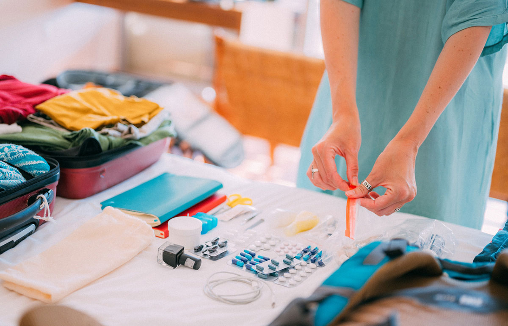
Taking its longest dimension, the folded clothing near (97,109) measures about 0.3 m.
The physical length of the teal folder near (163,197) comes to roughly 0.3 m.
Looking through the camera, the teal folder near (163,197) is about 1.5 m away.
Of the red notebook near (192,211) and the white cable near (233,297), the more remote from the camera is the red notebook.
